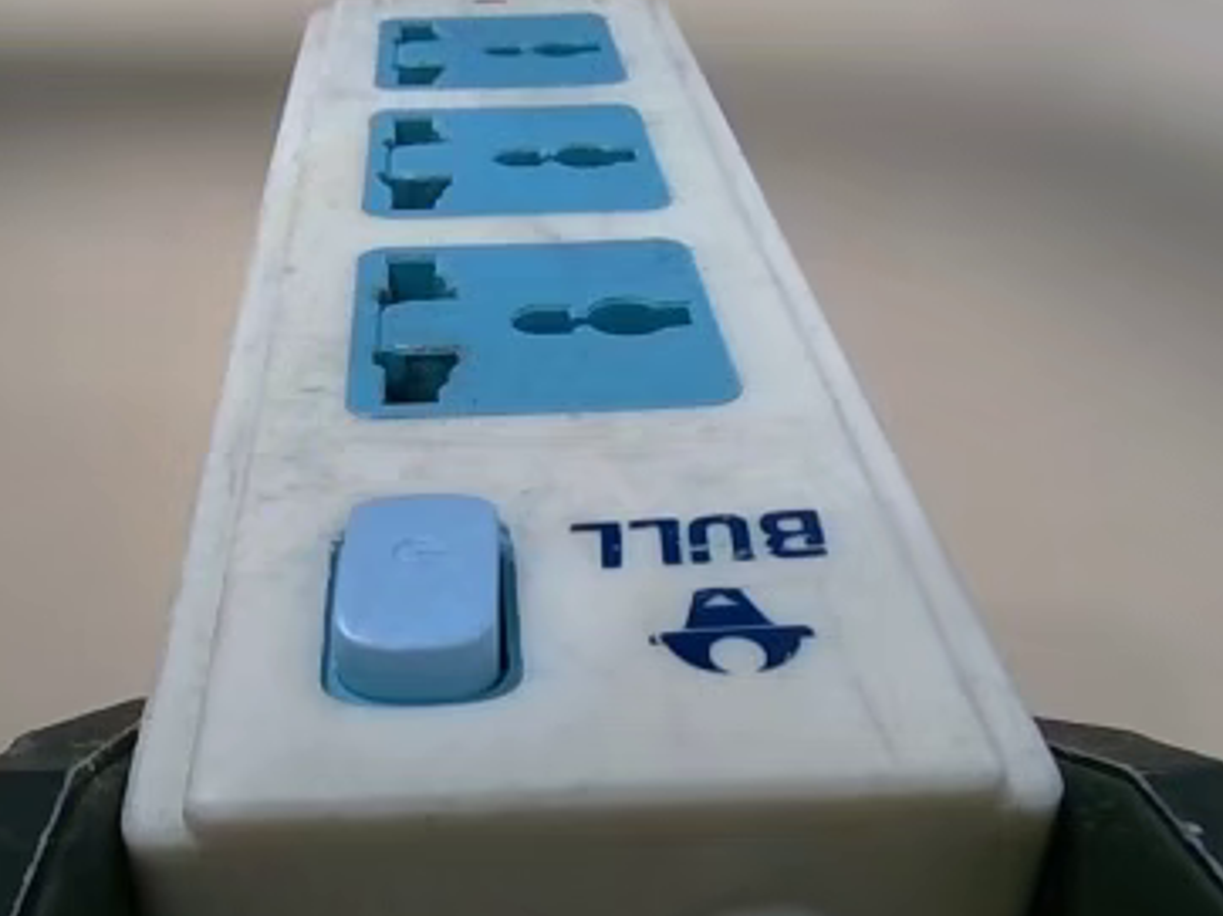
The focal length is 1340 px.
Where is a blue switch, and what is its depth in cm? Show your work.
Location: (417, 579)
Edges: (332, 598), (501, 598)
Size in the image = 501 - 332 = 169 px
Actual size ~ 1.1 cm
Depth = focal length * actual size / size in the image = 1340 * 1.1 / 169 = 8.7 cm
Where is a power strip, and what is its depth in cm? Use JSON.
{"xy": [589, 708], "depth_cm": 8.1}
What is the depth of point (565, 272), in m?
0.128
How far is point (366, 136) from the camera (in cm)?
15.9
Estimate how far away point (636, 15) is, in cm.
19.5
